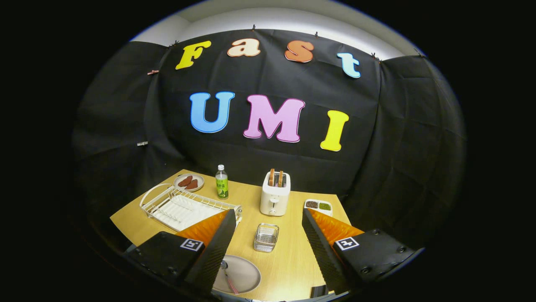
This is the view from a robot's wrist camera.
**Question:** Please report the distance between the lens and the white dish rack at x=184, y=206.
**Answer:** ~50.9 centimetres.

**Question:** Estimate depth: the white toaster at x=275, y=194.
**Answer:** ~52.1 centimetres.

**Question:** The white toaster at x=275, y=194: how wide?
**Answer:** ~11.0 centimetres.

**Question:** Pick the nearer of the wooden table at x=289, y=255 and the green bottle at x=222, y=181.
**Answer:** The wooden table.

